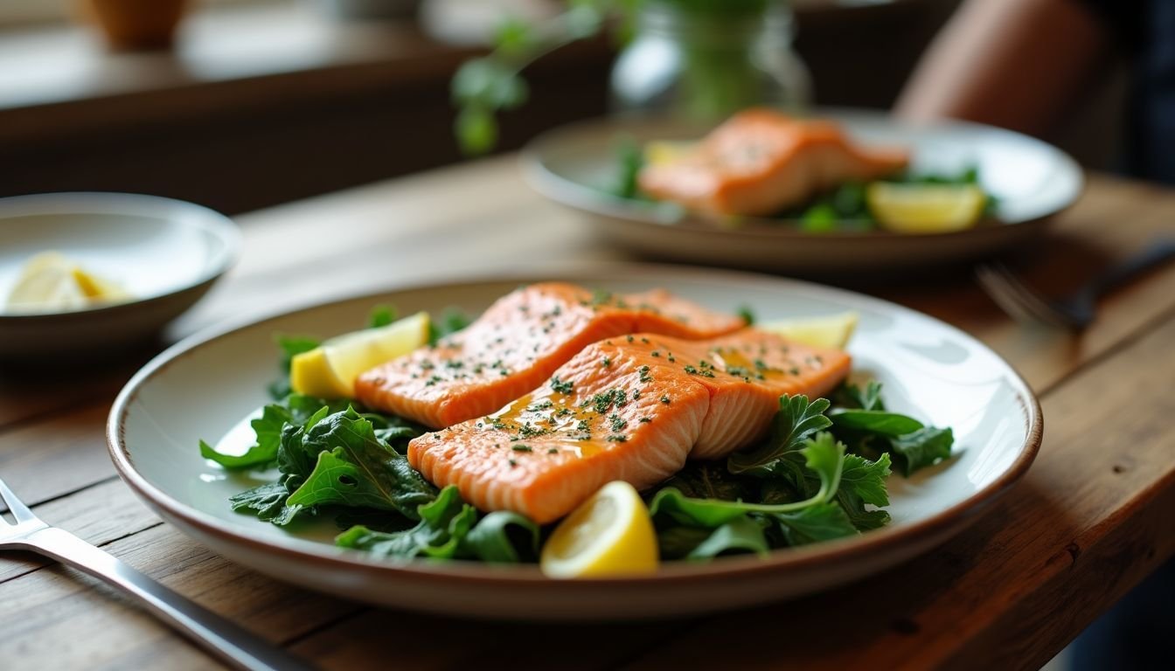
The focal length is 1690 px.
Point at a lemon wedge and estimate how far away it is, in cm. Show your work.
Position in the image: (354, 356)
Edges: (290, 385), (427, 323)
Apparent span = sqrt((427 - 290)^2 + (385 - 323)^2) = 150 px
True span: about 4.9 cm
Depth = focal length * true span / apparent span = 1690 * 4.9 / 150 = 55.2 cm
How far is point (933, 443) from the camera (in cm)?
48.7
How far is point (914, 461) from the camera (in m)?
0.48
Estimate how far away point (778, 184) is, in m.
0.78
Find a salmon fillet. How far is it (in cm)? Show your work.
Position in the image: (622, 418)
Edges: (426, 477), (845, 354)
Apparent span = sqrt((845 - 426)^2 + (477 - 354)^2) = 437 px
True span: about 12.3 cm
Depth = focal length * true span / apparent span = 1690 * 12.3 / 437 = 47.6 cm
